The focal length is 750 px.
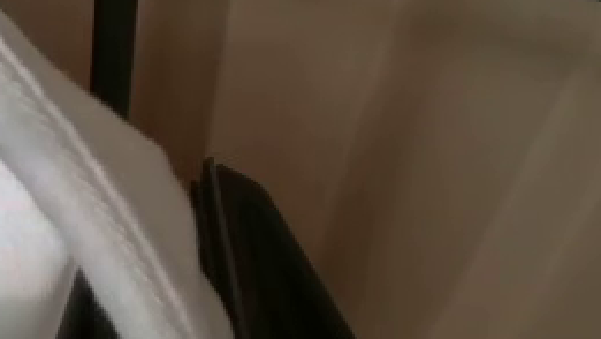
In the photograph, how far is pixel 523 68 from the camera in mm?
602

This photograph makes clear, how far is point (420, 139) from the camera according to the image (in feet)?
2.157

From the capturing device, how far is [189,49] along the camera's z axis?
2.067ft

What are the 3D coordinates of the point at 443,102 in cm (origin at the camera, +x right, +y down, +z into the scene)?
(10.7, -5.1, 63.5)

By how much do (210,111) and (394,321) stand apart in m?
0.283

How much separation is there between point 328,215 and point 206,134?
0.138m

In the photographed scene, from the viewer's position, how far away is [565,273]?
0.689 metres

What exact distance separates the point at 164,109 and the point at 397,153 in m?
0.204

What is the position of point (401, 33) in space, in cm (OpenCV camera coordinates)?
(7.2, -10.2, 60.7)

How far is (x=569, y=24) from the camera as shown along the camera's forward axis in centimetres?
57.4

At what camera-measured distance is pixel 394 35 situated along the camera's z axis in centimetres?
60.9

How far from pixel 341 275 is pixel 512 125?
21.7 centimetres

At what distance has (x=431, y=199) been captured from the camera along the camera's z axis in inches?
26.99

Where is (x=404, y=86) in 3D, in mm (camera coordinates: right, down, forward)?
(78, -65, 638)

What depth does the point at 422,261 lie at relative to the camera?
2.366 ft

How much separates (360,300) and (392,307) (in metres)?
0.031

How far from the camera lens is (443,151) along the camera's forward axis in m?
0.657

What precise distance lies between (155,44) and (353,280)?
0.298 metres
